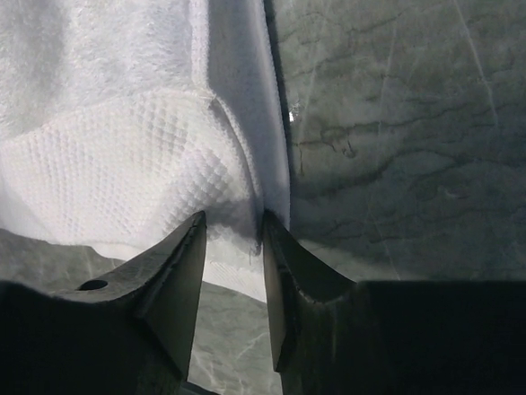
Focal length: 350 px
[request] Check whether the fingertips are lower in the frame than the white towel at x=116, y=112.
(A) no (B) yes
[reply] B
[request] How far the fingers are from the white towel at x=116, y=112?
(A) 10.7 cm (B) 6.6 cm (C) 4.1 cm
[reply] B
